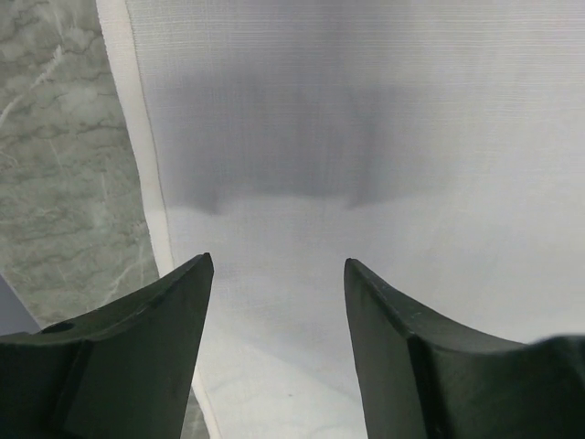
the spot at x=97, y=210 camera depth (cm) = 17.1
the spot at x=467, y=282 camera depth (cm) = 20.9
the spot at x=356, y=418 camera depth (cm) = 28.9
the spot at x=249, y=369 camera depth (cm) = 24.6
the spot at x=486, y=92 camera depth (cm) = 14.8
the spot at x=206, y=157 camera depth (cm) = 15.9
